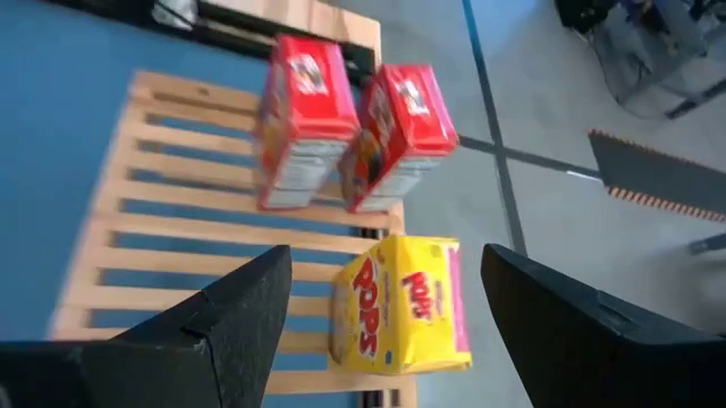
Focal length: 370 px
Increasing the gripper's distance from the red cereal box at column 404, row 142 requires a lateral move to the left.
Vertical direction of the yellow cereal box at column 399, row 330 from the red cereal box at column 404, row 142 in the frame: down
